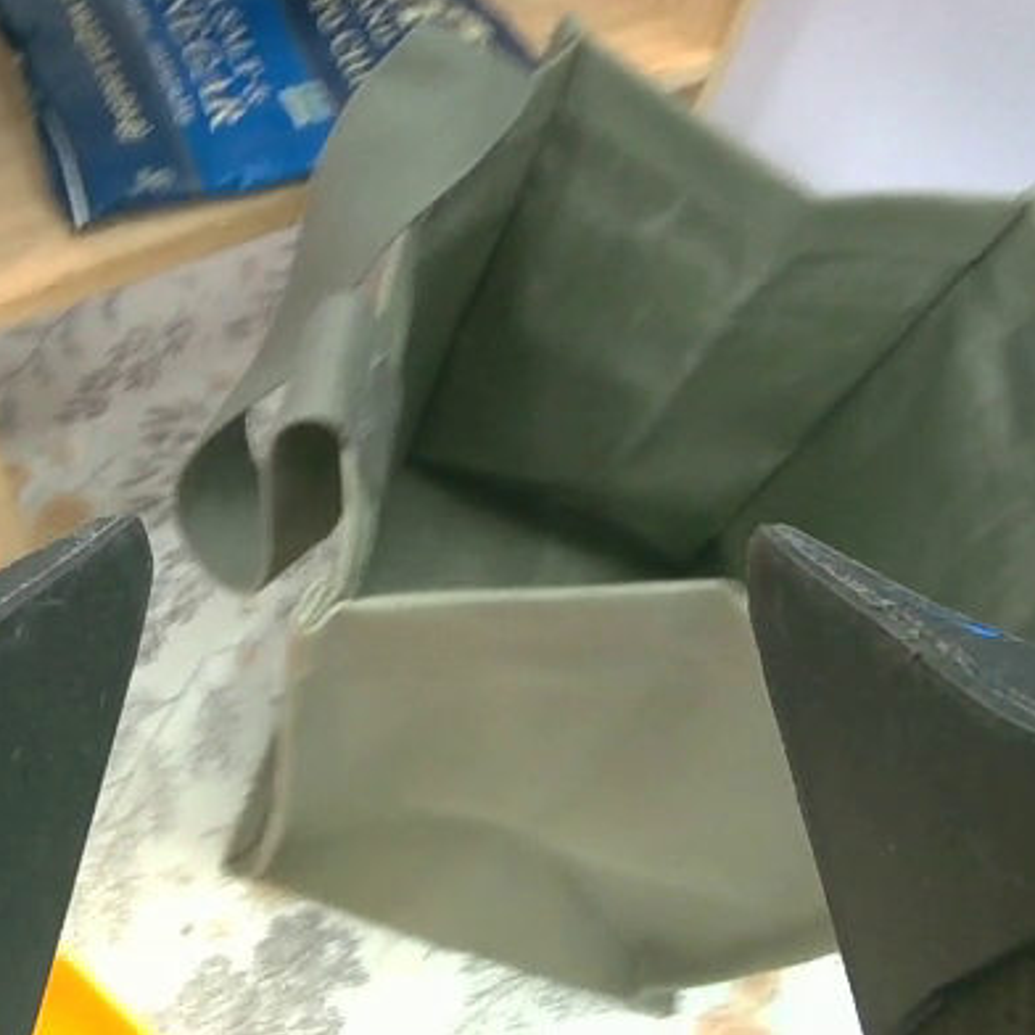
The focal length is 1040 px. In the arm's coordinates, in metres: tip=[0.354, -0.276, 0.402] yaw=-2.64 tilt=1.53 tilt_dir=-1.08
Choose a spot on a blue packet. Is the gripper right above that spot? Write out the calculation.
Blue packet: pixel (191, 69)
Spot straight below the gripper: (305, 982)
Gap right in the image: about -0.084 m
Gap up in the image: about 0.279 m
Image right, in the arm's axes = (cos(yaw), sin(yaw)) = (cos(-2.64), sin(-2.64)) = (-0.877, -0.481)
Image up, in the arm's axes = (-sin(yaw), cos(yaw)) = (0.481, -0.877)
Move = gap right * image right + gap up * image up = -0.084 * (-0.877, -0.481) + 0.279 * (0.481, -0.877) = (0.208, -0.204) m
New position = tip + move = (0.354, -0.276) + (0.208, -0.204) = (0.562, -0.480) m
Length of the move = sqrt(0.208^2 + (-0.204)^2) = 0.291 m
Lined up (within 0.02 m)? 0.291 >= 0.02, so no
